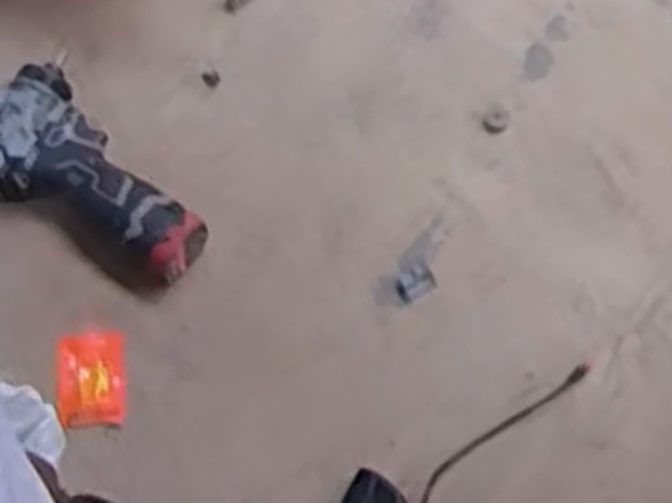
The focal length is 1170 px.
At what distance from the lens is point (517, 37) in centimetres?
97.1

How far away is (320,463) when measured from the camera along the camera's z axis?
0.828 m

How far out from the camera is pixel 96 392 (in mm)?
845

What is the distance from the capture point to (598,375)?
849 millimetres

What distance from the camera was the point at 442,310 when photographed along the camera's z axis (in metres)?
0.875

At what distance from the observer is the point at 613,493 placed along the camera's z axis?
817 mm

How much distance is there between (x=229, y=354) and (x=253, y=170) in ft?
0.495

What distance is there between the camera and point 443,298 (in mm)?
879

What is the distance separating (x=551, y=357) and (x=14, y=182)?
0.416 m

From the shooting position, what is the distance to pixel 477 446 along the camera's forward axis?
32.63 inches

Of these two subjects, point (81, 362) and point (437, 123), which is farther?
point (437, 123)

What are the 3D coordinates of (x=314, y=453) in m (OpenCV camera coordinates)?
(-0.016, 0.140, 0.831)

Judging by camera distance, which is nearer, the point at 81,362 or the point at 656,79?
the point at 81,362

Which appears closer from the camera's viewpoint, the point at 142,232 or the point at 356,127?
the point at 142,232

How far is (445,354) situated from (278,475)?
14.8 centimetres

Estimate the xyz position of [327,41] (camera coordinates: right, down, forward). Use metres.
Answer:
(-0.007, -0.176, 0.972)

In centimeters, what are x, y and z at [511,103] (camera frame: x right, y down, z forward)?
(14.1, -12.0, 94.6)

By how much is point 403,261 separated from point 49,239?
26.9 cm

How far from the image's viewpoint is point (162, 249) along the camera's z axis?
844mm

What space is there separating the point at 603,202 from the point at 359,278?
19.7cm
